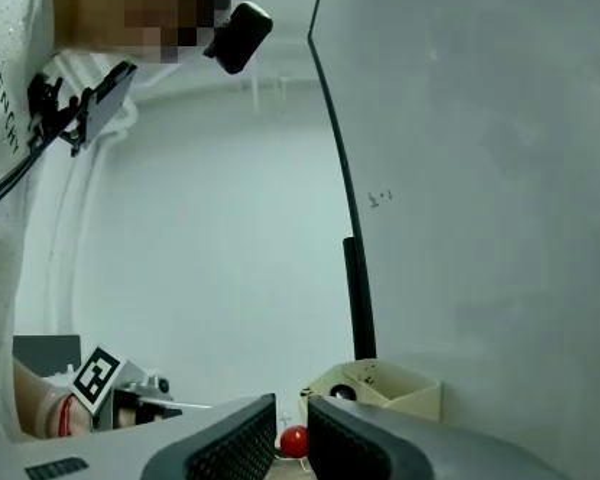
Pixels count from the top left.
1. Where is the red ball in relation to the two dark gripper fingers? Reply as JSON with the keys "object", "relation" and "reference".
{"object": "red ball", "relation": "between", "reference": "the two dark gripper fingers"}
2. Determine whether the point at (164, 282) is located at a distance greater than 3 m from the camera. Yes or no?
no
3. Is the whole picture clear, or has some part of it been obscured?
An area at the top left has been pixelated, while the rest is visible but a little soft.
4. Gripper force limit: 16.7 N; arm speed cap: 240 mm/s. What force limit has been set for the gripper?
16.7 N
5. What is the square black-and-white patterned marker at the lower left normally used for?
Tracking position with a camera
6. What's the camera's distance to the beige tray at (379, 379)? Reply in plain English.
That's 0.22 m.
